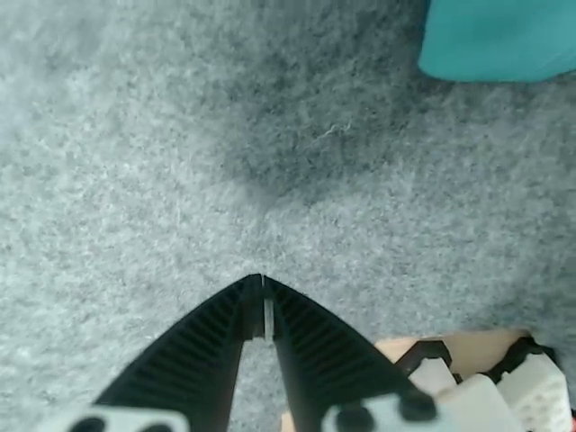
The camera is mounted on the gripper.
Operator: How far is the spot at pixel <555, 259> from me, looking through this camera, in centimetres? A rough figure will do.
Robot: The spot at pixel <555, 259> lies at roughly 17 cm from the camera.
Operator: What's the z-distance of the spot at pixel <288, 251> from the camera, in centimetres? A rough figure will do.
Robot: The range from the camera to the spot at pixel <288, 251> is 16 cm.
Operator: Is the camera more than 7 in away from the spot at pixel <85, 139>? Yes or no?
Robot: no
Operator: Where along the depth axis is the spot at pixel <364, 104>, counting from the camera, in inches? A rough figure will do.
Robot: The spot at pixel <364, 104> lies at roughly 5 in from the camera.
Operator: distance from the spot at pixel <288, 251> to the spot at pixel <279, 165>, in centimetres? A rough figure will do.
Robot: The segment joining the spot at pixel <288, 251> and the spot at pixel <279, 165> has a length of 4 cm.
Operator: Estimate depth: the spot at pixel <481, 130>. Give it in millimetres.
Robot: The z-distance from the camera to the spot at pixel <481, 130> is 142 mm.
